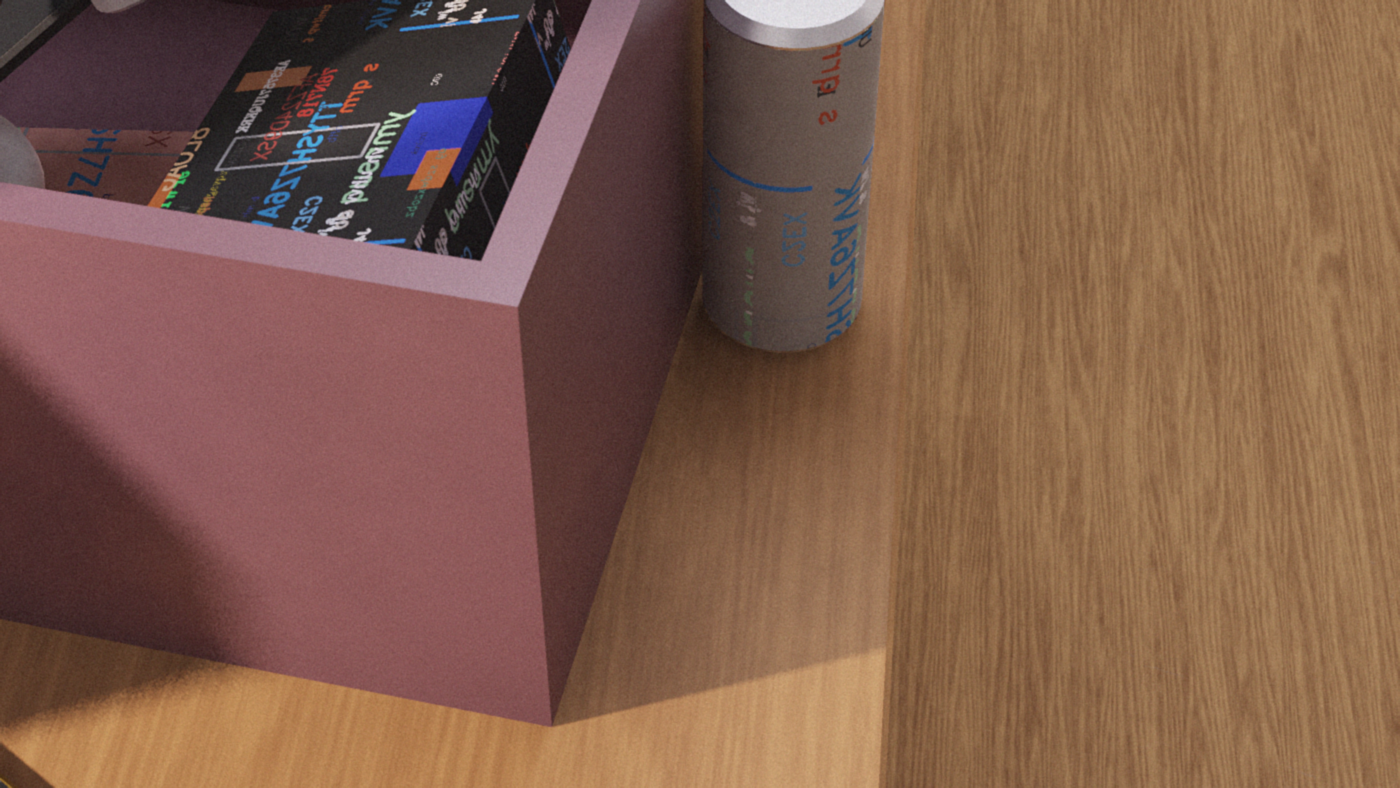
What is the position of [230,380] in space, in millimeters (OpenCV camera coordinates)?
(-117, -3, 567)

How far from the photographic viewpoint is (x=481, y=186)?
2.133ft

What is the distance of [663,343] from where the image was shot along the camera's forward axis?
2.372 ft

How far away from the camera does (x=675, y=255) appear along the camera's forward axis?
2.354ft

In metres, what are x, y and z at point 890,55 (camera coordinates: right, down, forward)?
(0.071, -0.126, 0.851)

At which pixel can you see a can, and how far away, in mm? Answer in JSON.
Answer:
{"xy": [787, 166], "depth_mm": 682}

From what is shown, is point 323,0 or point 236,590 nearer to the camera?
point 236,590

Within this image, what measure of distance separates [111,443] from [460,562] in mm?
96

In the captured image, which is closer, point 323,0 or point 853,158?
point 853,158

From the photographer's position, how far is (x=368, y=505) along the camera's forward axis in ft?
1.94

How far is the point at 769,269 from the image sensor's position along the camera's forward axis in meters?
0.71

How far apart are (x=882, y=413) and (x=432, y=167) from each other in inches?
6.97

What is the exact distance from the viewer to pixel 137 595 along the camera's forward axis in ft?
2.13

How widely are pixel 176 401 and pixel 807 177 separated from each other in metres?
0.21

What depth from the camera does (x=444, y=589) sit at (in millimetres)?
611

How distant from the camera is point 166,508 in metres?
0.61

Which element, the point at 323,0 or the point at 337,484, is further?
the point at 323,0

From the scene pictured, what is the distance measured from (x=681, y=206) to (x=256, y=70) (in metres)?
0.14
